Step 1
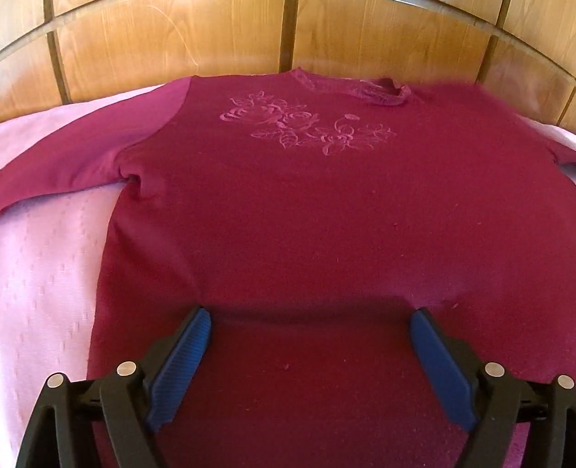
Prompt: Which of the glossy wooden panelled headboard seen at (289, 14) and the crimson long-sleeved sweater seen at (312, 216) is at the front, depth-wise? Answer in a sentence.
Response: It looks like the crimson long-sleeved sweater is nearer.

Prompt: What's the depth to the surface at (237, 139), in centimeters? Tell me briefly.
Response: Close to 18.1 cm.

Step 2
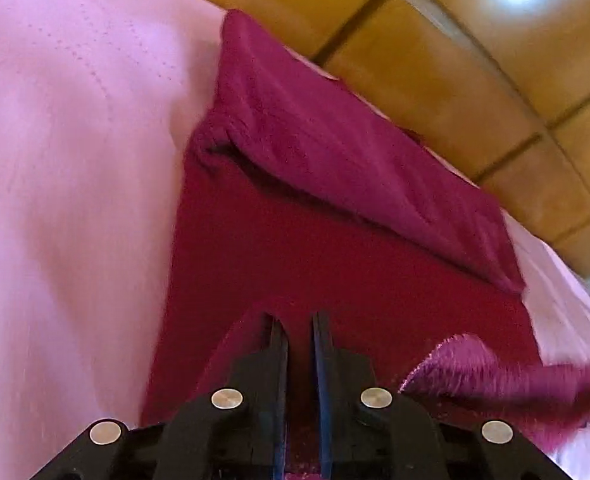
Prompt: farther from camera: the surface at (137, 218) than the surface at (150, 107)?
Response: No

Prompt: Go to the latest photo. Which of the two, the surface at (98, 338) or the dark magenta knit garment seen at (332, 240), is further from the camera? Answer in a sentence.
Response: I think the dark magenta knit garment seen at (332, 240).

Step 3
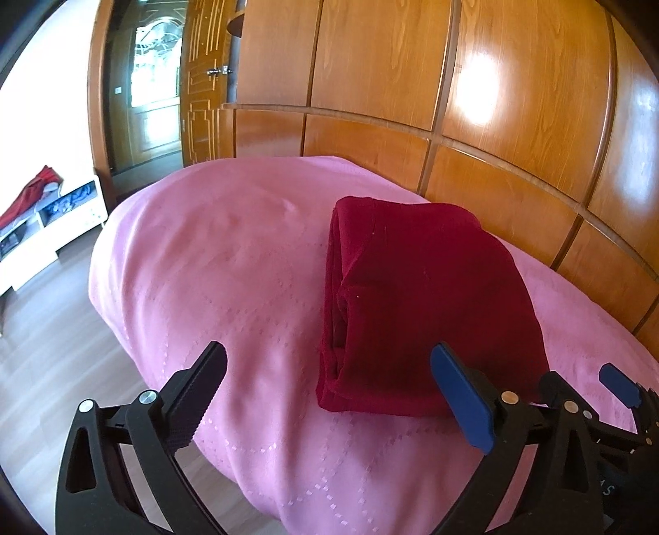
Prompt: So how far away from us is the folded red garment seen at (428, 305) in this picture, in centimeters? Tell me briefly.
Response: 17.5 cm or so.

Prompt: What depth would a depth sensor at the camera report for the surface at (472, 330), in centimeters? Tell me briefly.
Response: Maybe 16.0 cm.

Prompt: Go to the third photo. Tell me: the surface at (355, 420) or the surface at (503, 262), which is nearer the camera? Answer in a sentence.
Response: It's the surface at (355, 420).

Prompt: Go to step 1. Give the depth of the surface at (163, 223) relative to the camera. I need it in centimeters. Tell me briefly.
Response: Approximately 13.3 cm.

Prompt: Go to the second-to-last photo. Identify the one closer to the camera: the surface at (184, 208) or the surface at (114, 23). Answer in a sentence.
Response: The closer one is the surface at (184, 208).

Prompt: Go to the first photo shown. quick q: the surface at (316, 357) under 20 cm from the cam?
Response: Yes

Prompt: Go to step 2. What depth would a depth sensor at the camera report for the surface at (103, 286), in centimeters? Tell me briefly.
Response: Maybe 16.8 cm.

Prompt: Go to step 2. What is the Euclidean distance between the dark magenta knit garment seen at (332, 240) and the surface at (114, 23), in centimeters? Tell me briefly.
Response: Looks like 24.1 cm.

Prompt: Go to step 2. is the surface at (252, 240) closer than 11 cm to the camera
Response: No

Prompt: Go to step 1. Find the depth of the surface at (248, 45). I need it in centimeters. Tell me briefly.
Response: Close to 34.2 cm.

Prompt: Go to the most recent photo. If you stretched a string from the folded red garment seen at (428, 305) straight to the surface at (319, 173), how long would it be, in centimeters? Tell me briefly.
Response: Close to 47.0 cm.

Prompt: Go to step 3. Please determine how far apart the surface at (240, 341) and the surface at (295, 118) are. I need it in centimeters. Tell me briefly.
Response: Somewhere around 73.1 cm.

